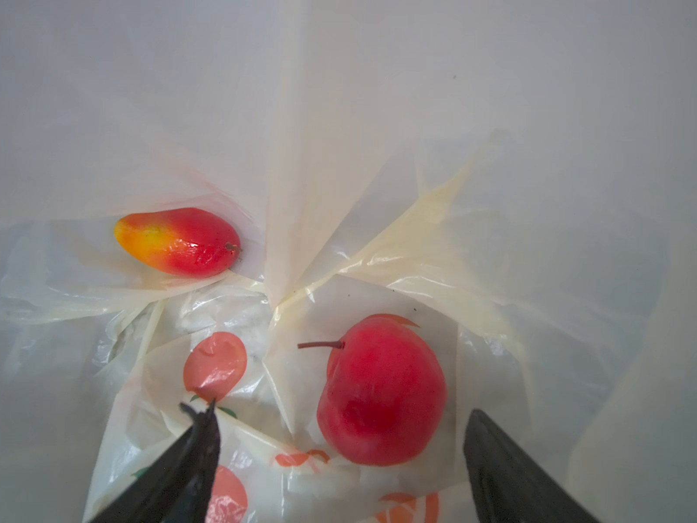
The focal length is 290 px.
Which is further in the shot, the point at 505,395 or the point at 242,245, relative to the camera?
the point at 242,245

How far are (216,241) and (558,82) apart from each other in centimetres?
31.0

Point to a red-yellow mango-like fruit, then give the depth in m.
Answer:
(178, 242), 0.181 m

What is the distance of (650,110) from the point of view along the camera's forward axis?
23.3 centimetres

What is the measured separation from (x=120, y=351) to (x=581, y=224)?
33.0 cm

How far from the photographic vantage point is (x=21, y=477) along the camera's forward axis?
0.586 feet

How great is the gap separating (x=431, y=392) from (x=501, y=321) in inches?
2.57

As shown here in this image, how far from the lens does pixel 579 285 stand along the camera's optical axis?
0.183m

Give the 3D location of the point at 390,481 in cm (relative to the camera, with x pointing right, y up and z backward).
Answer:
(2.1, -10.5, -15.1)

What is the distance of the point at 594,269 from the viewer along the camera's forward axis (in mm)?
186

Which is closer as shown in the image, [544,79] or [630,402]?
[630,402]

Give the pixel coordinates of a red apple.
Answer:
[382,394]

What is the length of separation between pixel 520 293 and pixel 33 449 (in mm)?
325

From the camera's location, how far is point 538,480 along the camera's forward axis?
6.7 centimetres

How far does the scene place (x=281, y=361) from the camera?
0.181m

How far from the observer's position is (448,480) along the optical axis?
0.149m

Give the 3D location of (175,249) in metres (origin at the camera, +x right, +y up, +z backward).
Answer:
(-0.108, 0.007, -0.181)

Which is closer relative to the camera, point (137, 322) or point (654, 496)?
point (654, 496)

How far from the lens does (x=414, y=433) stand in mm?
144
